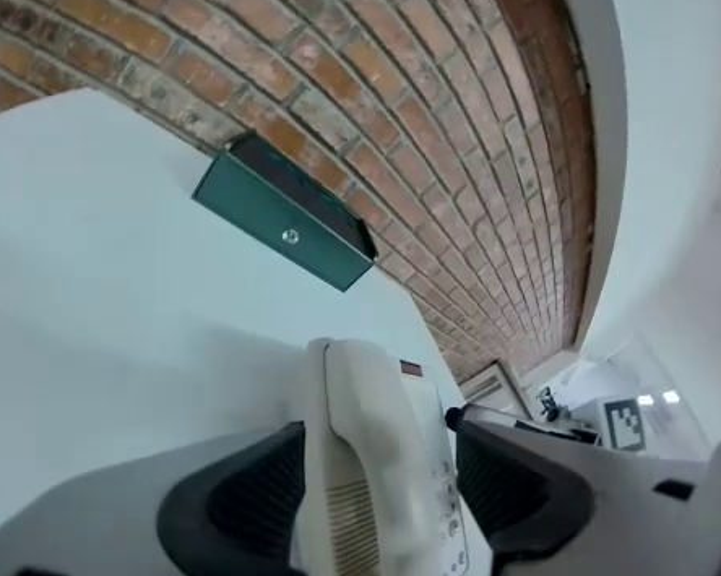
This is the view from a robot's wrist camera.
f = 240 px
the point at <220, 288> depth: 8.4 in
the point at <299, 81> z distance from camera: 12.2 in
the point at <494, 364> observed depth: 59.1 in
viewer distance to the point at <525, 464>: 1.7 in
the point at <525, 464> / the point at <187, 351> distance: 7.8 in
the point at <531, 302> z distance from camera: 40.7 in
less depth (the point at <187, 351> vs the point at <486, 494>): the point at <486, 494>
